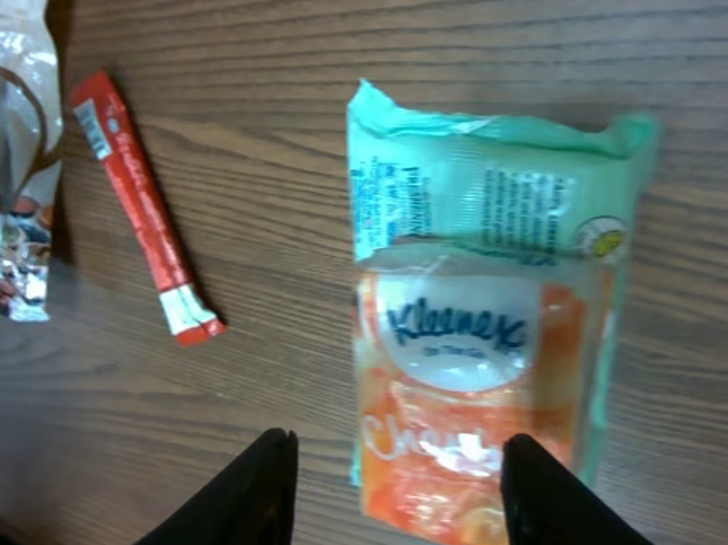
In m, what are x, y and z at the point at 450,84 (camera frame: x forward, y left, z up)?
(0.219, -0.038, 0.082)

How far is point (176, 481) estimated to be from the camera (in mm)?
358

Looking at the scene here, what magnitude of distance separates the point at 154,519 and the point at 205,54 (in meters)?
0.32

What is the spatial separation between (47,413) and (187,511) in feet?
1.31

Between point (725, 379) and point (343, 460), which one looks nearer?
point (725, 379)

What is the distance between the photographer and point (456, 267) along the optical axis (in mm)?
105

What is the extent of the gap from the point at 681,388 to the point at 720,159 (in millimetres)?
98

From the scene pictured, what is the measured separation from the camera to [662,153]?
0.19 m

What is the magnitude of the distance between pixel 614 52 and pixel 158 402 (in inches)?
12.89

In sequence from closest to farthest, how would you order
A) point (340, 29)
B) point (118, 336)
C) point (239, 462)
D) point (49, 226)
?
point (239, 462), point (340, 29), point (49, 226), point (118, 336)

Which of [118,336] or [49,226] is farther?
[118,336]

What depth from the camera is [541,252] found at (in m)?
0.12

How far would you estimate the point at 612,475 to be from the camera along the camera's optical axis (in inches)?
9.18

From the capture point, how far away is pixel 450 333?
0.10 metres

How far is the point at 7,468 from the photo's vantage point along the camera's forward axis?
0.44 m

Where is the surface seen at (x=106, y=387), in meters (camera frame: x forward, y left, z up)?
(0.362, 0.175, -0.079)

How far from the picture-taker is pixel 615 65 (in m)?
0.19

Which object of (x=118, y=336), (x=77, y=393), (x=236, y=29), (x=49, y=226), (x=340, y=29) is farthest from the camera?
(x=77, y=393)

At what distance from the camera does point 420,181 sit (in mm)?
122

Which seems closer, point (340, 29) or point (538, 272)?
point (538, 272)

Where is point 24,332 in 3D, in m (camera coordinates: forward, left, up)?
(0.382, 0.242, -0.043)

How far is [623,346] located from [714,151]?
88mm

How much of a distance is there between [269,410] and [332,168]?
15.0 centimetres
